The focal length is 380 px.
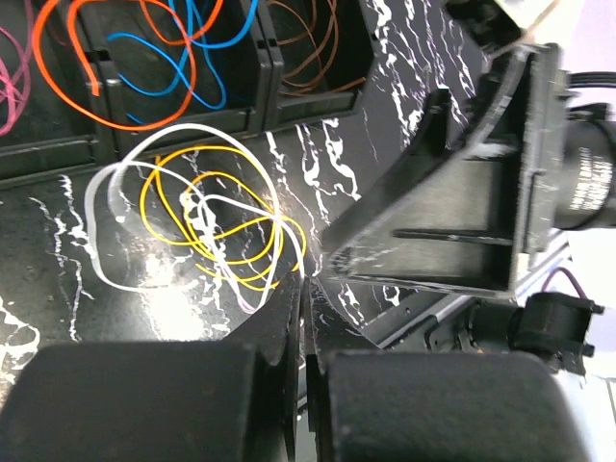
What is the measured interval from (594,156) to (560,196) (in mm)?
23

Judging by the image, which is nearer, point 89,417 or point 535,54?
point 89,417

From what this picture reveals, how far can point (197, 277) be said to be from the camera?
329mm

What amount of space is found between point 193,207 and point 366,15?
0.235m

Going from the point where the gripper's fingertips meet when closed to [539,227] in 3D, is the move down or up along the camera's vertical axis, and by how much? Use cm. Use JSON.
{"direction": "up", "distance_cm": 2.2}

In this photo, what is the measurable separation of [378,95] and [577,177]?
1.039 feet

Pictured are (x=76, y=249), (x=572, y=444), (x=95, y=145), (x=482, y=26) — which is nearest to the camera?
(x=572, y=444)

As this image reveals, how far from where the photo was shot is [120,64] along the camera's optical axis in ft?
0.981

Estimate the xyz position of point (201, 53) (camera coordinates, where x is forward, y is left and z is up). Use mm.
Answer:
(334, 97, 163)

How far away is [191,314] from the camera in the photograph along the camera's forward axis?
325 millimetres

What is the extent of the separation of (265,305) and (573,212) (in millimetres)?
161

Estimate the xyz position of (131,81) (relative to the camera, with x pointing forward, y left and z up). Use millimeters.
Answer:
(303, 145, 125)

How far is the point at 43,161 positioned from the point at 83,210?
52 mm

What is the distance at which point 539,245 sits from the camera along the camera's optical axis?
0.162 meters

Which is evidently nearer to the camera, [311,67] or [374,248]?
[374,248]

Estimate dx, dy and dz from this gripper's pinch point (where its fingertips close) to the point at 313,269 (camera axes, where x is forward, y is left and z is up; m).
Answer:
(0.244, -0.006, -0.017)

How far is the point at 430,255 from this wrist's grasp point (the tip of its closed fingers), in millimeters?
61

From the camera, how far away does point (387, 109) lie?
459 mm

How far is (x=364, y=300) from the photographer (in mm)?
430

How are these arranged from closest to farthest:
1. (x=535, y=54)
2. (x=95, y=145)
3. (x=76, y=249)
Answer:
1. (x=535, y=54)
2. (x=95, y=145)
3. (x=76, y=249)

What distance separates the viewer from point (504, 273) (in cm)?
16.2

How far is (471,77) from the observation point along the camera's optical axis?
0.554 metres

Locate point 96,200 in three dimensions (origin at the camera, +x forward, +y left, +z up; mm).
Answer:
(290, 165, 26)

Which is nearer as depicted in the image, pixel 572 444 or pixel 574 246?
pixel 572 444

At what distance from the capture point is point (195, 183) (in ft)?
1.088

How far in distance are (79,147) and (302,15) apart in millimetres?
266

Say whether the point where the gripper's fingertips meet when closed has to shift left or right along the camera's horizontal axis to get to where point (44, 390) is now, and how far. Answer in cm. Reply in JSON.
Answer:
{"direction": "left", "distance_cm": 2.0}
